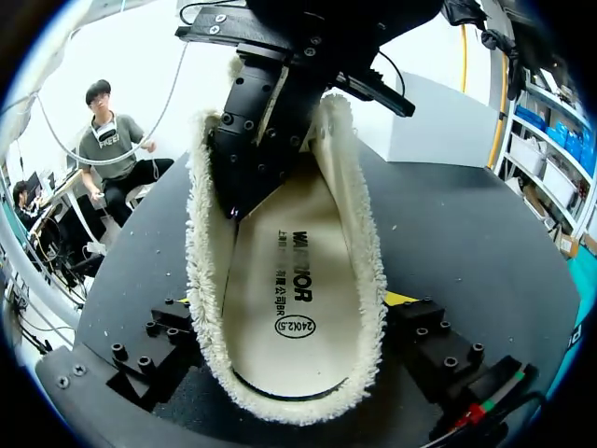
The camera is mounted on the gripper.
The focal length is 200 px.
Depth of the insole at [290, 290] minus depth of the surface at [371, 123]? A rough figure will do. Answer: -20 centimeters
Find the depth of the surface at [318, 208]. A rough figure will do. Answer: 12 centimeters
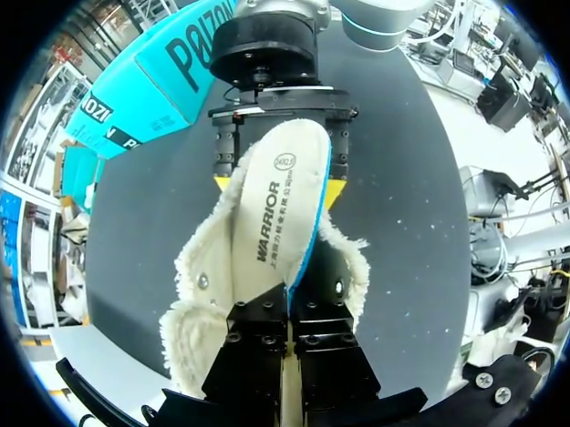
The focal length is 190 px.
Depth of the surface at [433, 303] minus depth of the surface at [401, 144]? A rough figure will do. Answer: -5 centimeters
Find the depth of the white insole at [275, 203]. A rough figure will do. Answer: 12 centimeters
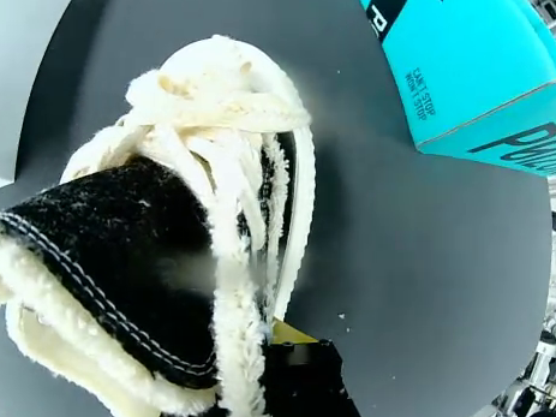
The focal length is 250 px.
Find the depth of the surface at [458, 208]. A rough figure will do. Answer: 21 centimeters
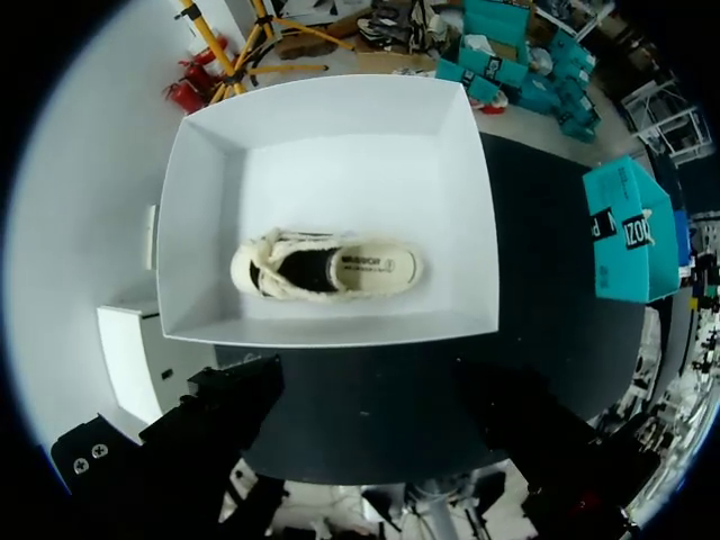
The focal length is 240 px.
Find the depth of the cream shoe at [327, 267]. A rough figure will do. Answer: 27 centimeters
